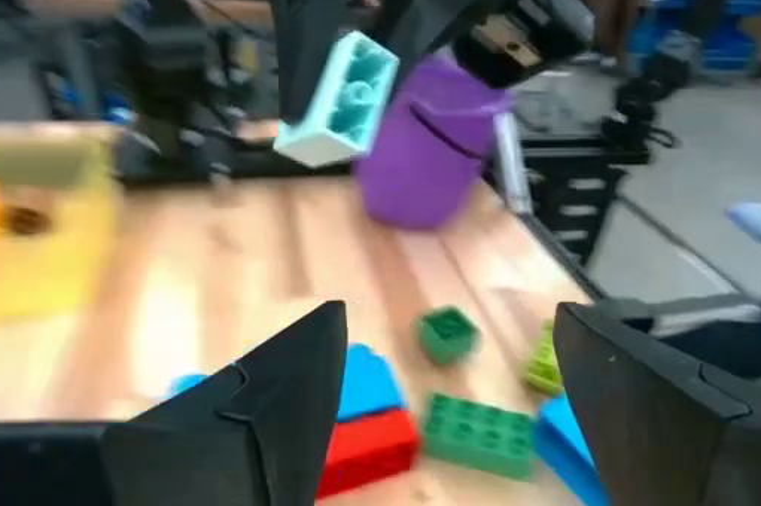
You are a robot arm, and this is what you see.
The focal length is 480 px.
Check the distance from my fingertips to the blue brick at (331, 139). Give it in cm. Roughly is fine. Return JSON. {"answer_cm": 7}
